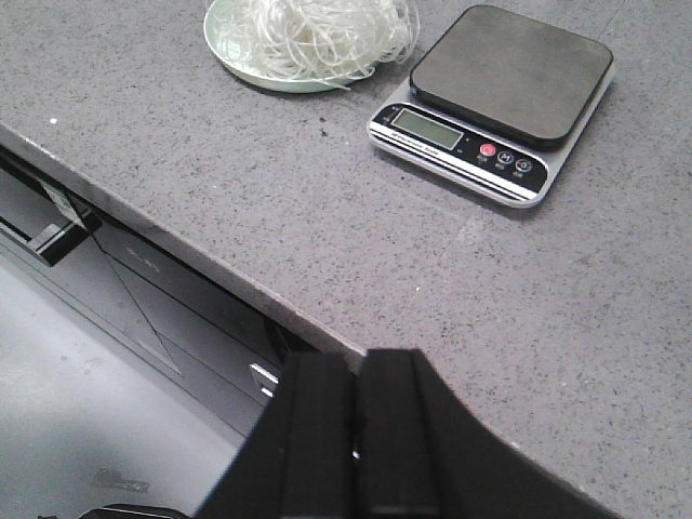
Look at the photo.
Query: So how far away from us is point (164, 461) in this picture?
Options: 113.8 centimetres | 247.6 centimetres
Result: 113.8 centimetres
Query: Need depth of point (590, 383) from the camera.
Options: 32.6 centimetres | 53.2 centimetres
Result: 32.6 centimetres
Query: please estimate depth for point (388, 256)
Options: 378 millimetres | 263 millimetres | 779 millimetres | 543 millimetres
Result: 378 millimetres
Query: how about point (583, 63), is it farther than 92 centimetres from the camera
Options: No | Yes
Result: No
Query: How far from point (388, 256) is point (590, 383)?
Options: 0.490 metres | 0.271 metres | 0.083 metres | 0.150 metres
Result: 0.150 metres
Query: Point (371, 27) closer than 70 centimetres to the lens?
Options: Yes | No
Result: Yes
